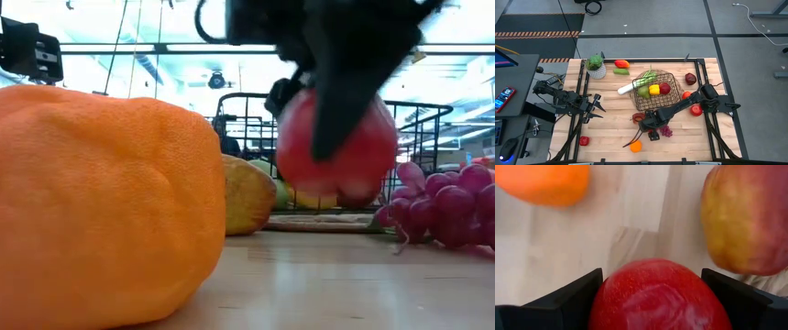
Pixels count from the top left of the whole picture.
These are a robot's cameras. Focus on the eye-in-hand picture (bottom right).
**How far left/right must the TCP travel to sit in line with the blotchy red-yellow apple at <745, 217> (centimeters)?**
It's 4.9 centimeters right.

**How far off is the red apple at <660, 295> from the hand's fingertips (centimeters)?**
Estimated at 4.4 centimeters.

